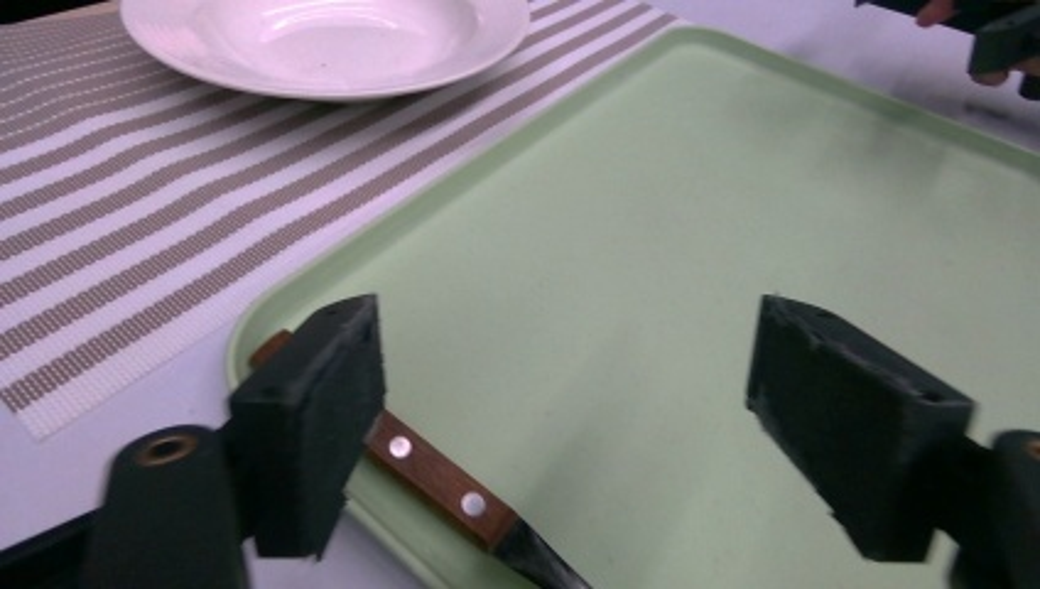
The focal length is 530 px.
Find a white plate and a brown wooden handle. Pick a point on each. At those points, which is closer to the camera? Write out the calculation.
White plate: at (322, 50), depth ≈ 31.4 cm
Brown wooden handle: at (403, 452), depth ≈ 15.3 cm
Comparison: 15.3 < 31.4
Closer to the camera: brown wooden handle
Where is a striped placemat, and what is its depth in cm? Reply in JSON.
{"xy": [185, 185], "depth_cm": 23.6}
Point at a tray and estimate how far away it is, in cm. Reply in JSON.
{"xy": [719, 180], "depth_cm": 27.2}
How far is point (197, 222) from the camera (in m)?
0.222
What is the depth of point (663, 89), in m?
0.329
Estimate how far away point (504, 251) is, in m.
0.224
